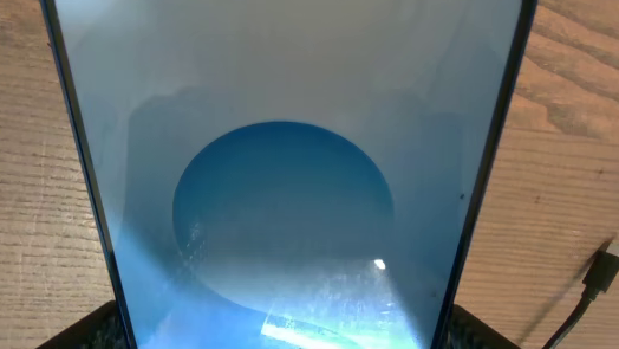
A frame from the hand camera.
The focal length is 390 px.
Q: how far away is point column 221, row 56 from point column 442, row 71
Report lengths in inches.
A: I'd say 1.4 in.
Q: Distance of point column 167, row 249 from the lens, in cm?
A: I'd estimate 7.8 cm.
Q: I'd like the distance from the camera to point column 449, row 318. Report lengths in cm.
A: I'd estimate 8.5 cm.
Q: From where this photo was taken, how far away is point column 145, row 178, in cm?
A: Depth: 7.2 cm.
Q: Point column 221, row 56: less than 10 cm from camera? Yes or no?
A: Yes.
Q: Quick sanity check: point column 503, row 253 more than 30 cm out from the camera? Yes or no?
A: No.
